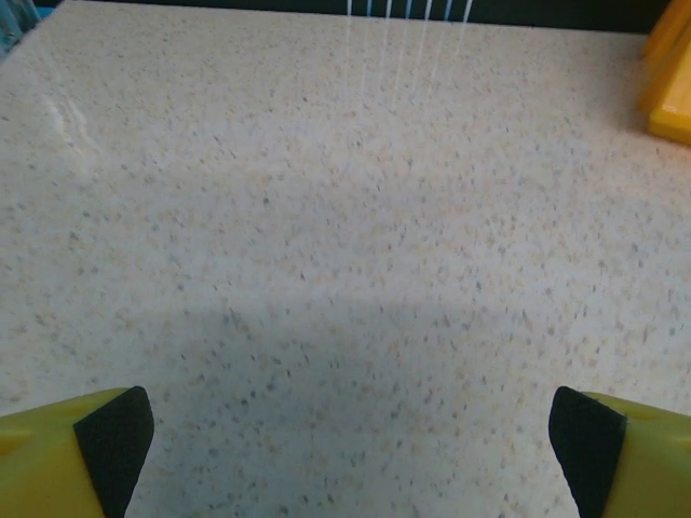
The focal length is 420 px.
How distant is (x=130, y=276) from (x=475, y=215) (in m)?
0.190

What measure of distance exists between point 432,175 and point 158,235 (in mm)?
165

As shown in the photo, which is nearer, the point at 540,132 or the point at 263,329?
the point at 263,329

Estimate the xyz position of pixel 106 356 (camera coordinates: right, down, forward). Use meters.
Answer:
(-0.105, 0.043, 0.183)

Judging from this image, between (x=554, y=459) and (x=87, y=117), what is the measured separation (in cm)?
33.6

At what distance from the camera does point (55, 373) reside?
6.99 inches

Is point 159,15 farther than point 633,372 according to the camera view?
Yes

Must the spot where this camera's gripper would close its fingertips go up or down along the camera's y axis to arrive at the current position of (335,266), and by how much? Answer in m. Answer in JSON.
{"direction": "up", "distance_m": 0.030}

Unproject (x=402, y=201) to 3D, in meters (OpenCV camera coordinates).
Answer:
(0.033, -0.034, 0.248)

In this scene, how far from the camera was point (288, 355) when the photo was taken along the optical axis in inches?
7.38

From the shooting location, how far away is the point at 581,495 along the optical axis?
8.3 centimetres

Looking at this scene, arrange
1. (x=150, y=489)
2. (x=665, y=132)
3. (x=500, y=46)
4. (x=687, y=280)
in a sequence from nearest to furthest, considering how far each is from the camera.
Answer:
1. (x=150, y=489)
2. (x=687, y=280)
3. (x=665, y=132)
4. (x=500, y=46)

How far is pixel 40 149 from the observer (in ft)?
0.862

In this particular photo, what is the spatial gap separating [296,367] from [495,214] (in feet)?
0.475

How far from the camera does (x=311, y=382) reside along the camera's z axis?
18.0 cm

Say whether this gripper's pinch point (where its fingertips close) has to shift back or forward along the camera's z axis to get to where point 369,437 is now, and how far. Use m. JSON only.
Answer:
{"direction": "forward", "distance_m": 0.075}

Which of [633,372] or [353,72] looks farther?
[353,72]

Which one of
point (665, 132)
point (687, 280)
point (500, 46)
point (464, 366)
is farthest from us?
point (500, 46)

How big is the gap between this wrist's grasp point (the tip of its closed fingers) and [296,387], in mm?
91

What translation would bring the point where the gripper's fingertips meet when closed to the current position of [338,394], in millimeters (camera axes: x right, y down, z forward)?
(-4, 23, 85)

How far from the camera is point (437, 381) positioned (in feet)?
0.601

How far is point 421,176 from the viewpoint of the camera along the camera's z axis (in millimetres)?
262

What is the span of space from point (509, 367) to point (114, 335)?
0.179m

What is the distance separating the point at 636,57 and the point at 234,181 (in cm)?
36.8

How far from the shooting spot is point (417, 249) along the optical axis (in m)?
0.227

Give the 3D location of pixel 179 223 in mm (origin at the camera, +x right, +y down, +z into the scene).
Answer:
(-91, -19, 230)

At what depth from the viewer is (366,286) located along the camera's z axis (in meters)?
0.211
